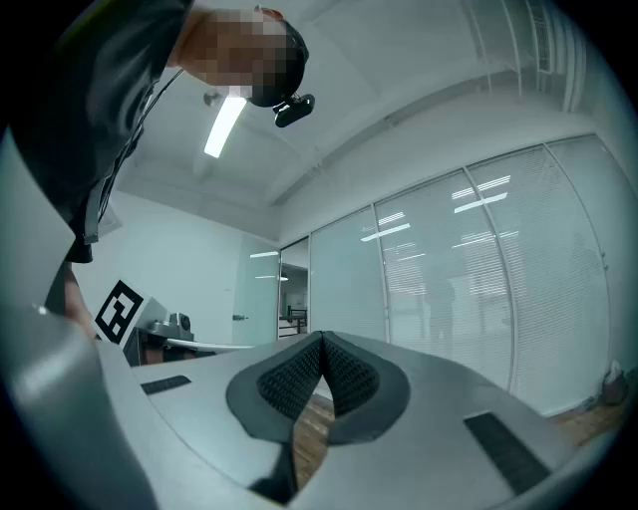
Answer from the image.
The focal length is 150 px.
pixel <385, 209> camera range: 1.45 meters
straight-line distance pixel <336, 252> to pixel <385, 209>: 0.73 meters
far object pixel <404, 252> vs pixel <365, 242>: pixel <365, 242>
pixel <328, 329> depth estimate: 1.61 meters
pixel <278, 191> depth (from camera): 2.55 meters
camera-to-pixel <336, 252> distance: 1.78 meters
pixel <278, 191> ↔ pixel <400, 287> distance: 2.44 meters
